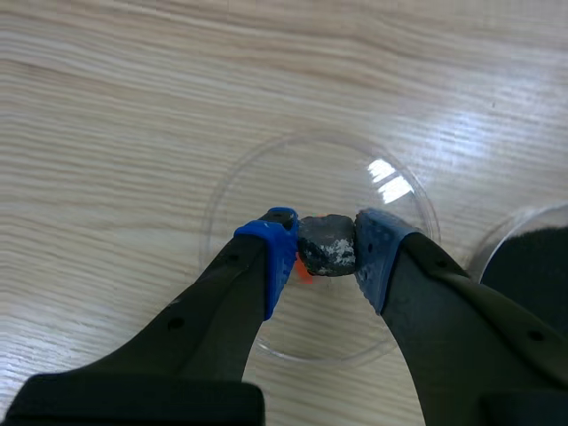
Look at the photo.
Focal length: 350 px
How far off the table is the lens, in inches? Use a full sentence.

The camera is 5.6 inches above the table.

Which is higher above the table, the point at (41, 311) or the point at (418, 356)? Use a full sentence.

Of the point at (41, 311) and the point at (418, 356), the point at (418, 356) is higher.

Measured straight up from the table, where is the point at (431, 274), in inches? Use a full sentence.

The point at (431, 274) is 1.8 inches above the table.

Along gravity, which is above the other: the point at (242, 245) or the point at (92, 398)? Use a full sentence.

Of the point at (242, 245) and the point at (92, 398), the point at (92, 398) is higher.

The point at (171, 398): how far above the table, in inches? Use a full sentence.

The point at (171, 398) is 3.7 inches above the table.

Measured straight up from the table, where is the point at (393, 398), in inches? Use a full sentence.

Relative to the table, the height of the point at (393, 398) is 0.0 inches.

